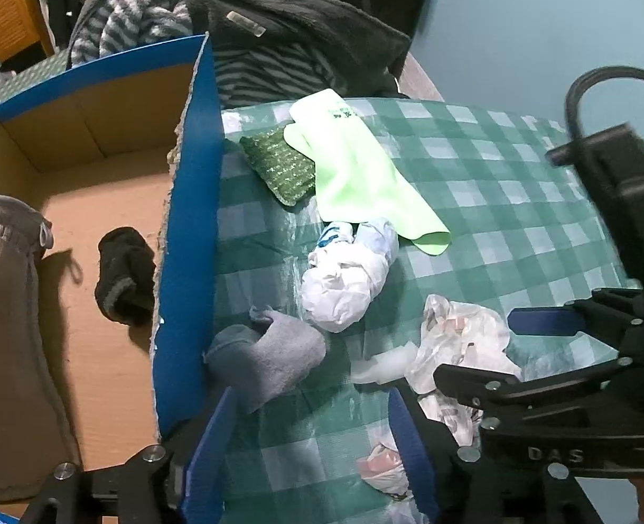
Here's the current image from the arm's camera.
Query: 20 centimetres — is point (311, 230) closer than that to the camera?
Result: No.
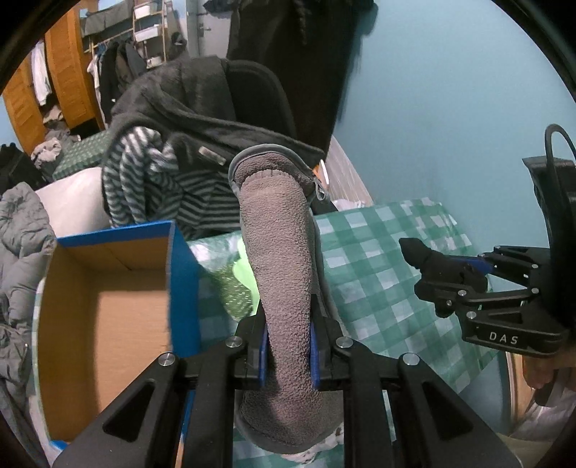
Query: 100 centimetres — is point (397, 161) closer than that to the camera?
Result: Yes.
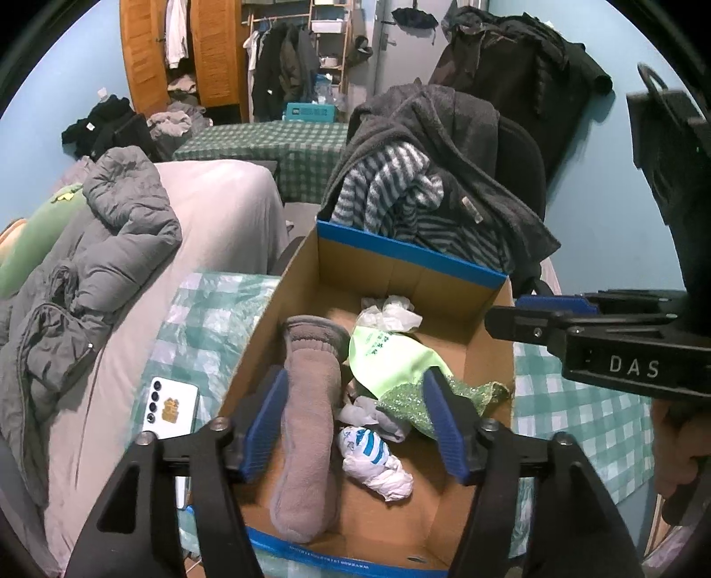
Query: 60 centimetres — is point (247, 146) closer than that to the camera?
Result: No.
